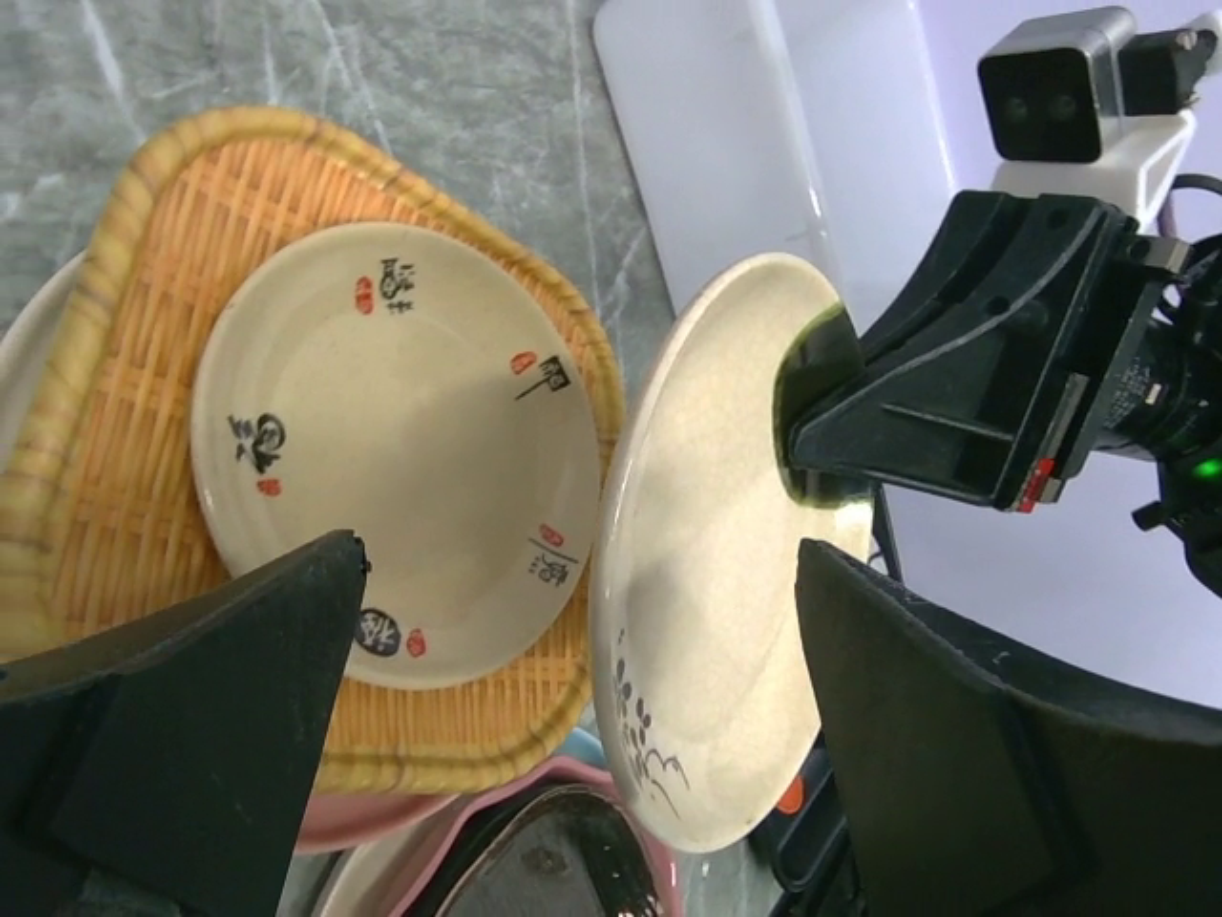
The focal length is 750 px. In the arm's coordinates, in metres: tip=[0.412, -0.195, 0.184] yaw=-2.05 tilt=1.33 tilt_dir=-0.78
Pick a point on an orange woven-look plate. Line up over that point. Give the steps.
Orange woven-look plate: pixel (104, 533)
Where the gripper would land: (578, 552)
Error right in the picture ≈ -0.053 m
Error up in the picture ≈ 0.007 m
Picture right, in the arm's axes = (cos(yaw), sin(yaw)) = (cos(-2.05), sin(-2.05)) = (-0.461, -0.887)
Picture up, in the arm's axes = (-sin(yaw), cos(yaw)) = (0.887, -0.461)
Move = error right × picture right + error up × picture up = -0.053 × (-0.461, -0.887) + 0.007 × (0.887, -0.461) = (0.031, 0.044) m
Goal = tip + move = (0.412, -0.195) + (0.031, 0.044) = (0.443, -0.151) m
Length of the move = √(0.031² + 0.044²) = 0.054 m
Lined up already (within 0.02 m)? 0.054 ≥ 0.02, so no
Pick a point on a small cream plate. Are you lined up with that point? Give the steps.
Small cream plate: pixel (388, 390)
Where the gripper would land: (578, 552)
Error right in the picture ≈ 0.020 m (measured parallel to the ground, though from here the point appears left of the landing spot)
Error up in the picture ≈ 0.069 m
Picture right, in the arm's axes = (cos(yaw), sin(yaw)) = (cos(-2.05), sin(-2.05)) = (-0.461, -0.887)
Picture up, in the arm's axes = (-sin(yaw), cos(yaw)) = (0.887, -0.461)
Move = error right × picture right + error up × picture up = 0.020 × (-0.461, -0.887) + 0.069 × (0.887, -0.461) = (0.052, -0.050) m
Goal = tip + move = (0.412, -0.195) + (0.052, -0.050) = (0.464, -0.245) m
Length of the move = √(0.052² + (-0.050)²) = 0.072 m
Lined up (within 0.02 m)? 0.072 ≥ 0.02, so no
